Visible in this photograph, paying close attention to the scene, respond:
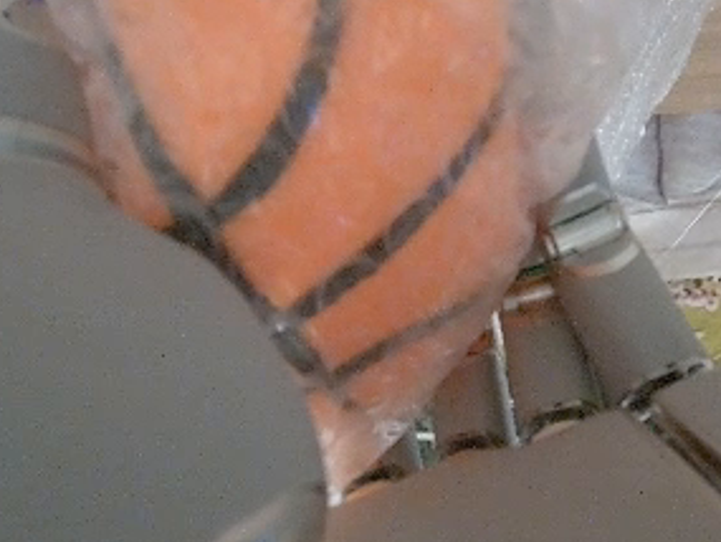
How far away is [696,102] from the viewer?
452mm

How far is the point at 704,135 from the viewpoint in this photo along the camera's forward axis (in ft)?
1.512

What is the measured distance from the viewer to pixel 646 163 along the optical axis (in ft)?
1.556

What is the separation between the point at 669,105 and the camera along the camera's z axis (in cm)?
46.0
